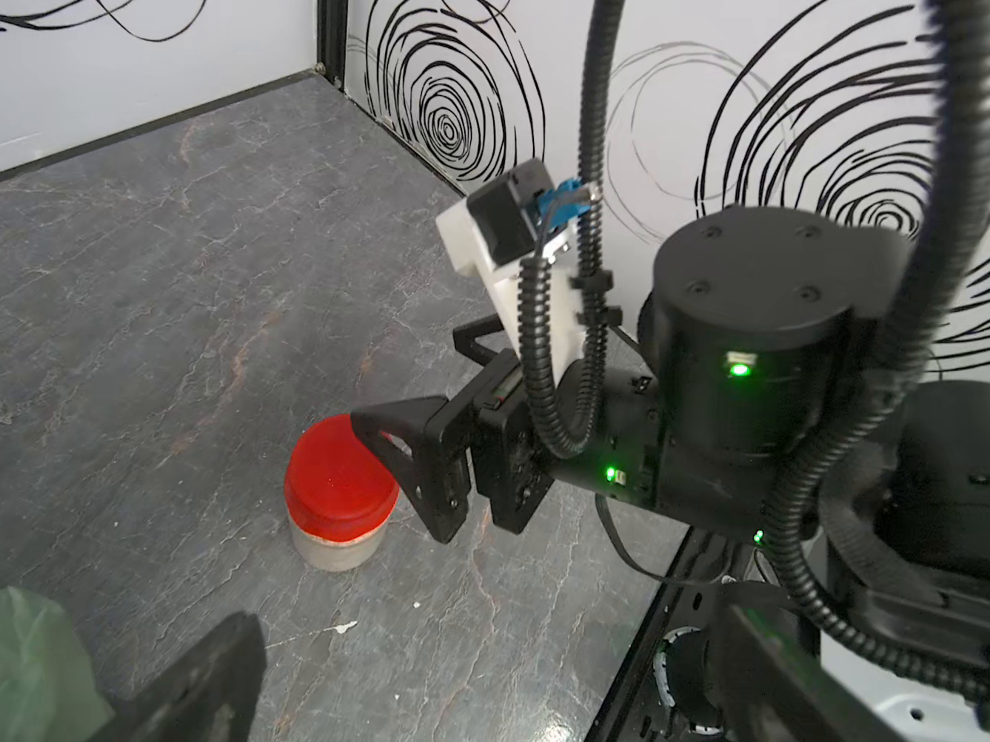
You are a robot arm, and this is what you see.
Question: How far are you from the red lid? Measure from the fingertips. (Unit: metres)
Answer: The fingertips are 0.222 m from the red lid.

